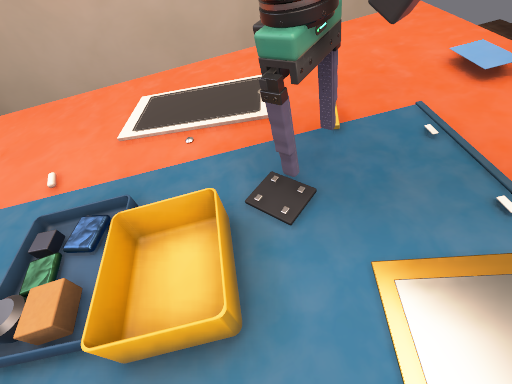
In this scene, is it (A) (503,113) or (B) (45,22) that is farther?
(B) (45,22)

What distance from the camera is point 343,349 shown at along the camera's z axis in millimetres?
218

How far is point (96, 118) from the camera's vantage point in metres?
0.629

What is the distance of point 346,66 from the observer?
1.814 ft

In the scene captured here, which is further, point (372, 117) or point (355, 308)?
point (372, 117)

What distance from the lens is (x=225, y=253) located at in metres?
0.250

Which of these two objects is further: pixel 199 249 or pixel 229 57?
pixel 229 57

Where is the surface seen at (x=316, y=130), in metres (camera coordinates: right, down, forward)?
(0.092, -0.094, 0.408)

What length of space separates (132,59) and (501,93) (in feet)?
4.291

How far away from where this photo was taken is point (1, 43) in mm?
1098

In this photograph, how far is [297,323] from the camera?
9.37 inches

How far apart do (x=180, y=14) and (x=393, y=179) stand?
117.2 centimetres

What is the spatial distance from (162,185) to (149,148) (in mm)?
140

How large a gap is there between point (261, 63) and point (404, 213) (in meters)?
0.212

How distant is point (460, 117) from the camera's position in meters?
0.390

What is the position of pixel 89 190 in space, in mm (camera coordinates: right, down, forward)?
(-264, -2, 425)

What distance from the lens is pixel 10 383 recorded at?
25.4 centimetres

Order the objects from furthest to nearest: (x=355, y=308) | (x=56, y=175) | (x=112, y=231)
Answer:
(x=56, y=175), (x=112, y=231), (x=355, y=308)

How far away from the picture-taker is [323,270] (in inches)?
10.41

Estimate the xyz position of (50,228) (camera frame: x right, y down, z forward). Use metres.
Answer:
(-0.291, 0.052, 0.379)

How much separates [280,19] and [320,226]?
201 mm

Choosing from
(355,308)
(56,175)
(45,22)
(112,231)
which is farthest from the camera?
(45,22)

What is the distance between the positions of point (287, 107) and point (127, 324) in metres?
0.260
